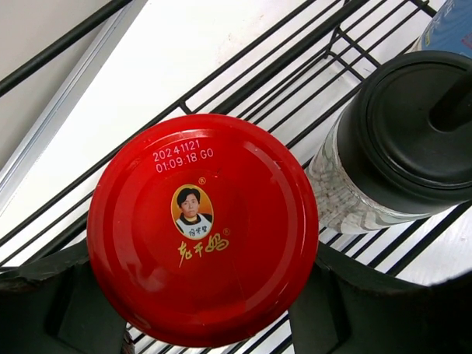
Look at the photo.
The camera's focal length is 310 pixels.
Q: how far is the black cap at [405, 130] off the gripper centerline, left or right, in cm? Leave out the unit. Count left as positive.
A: -7.2
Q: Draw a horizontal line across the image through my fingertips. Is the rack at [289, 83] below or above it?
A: above
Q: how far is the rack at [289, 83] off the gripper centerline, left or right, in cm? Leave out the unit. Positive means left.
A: -8.9
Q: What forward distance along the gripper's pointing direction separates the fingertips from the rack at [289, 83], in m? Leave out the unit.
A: 0.274
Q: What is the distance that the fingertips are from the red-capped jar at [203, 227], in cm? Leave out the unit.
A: 6.0
